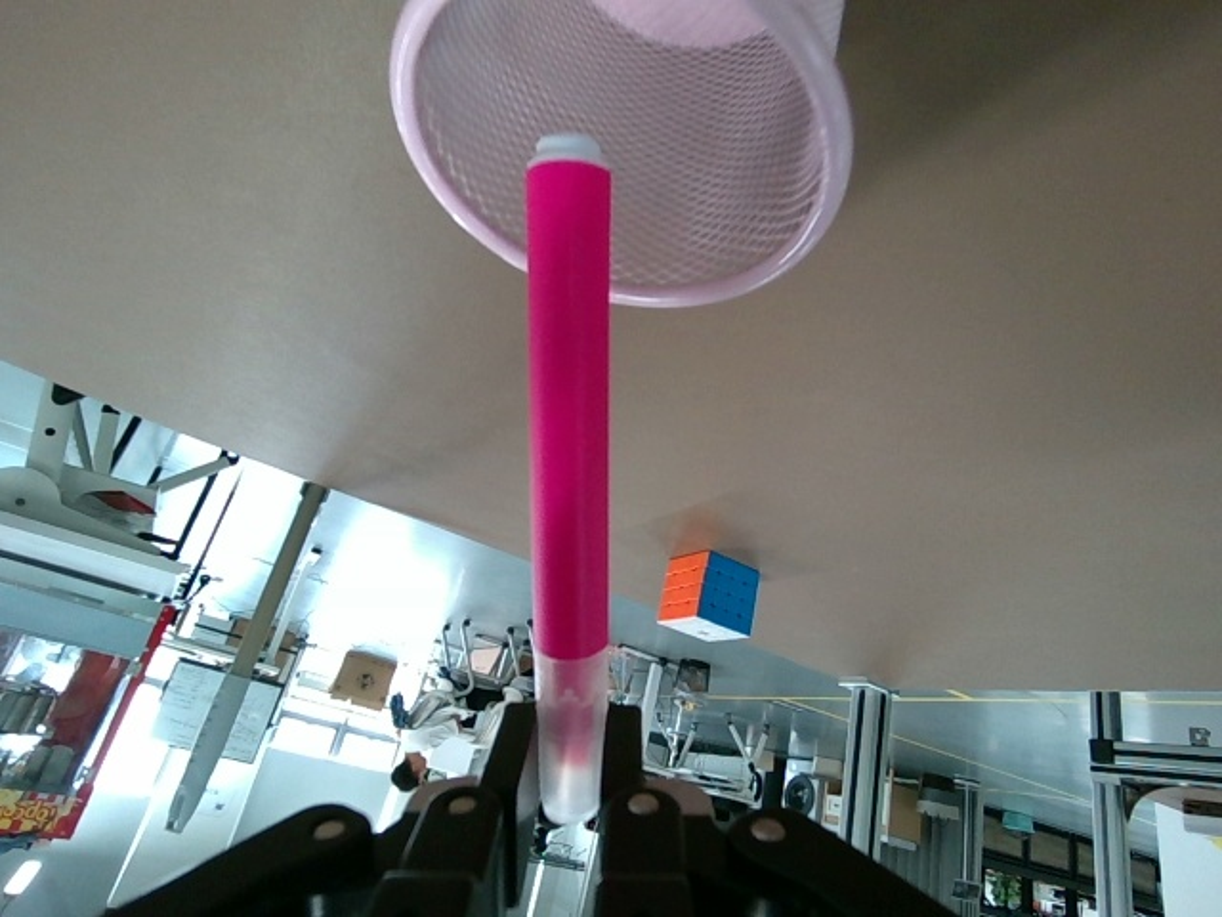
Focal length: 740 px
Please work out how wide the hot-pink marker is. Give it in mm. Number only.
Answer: 14
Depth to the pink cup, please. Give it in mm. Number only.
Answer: 180
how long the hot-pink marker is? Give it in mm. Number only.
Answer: 128
